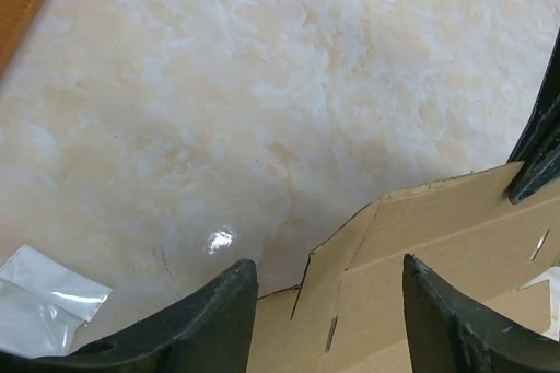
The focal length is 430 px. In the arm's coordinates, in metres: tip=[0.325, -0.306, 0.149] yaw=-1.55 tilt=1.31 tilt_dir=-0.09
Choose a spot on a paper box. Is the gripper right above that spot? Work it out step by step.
Paper box: pixel (330, 336)
Going straight down, the gripper lands at: (309, 282)
Gap right in the image ≈ 0.031 m
Gap up in the image ≈ -0.012 m
Image right, in the arm's axes = (cos(yaw), sin(yaw)) = (cos(-1.55), sin(-1.55)) = (0.021, -1.000)
Image up, in the arm's axes = (-sin(yaw), cos(yaw)) = (1.000, 0.021)
Move = gap right · image right + gap up · image up = 0.031 · (0.021, -1.000) + (-0.012) · (1.000, 0.021) = (-0.011, -0.031) m
Target = tip + move = (0.325, -0.306) + (-0.011, -0.031) = (0.314, -0.337) m
Distance to move = √((-0.011)² + (-0.031)²) = 0.033 m
Lined up (within 0.02 m)? 0.033 ≥ 0.02, so no
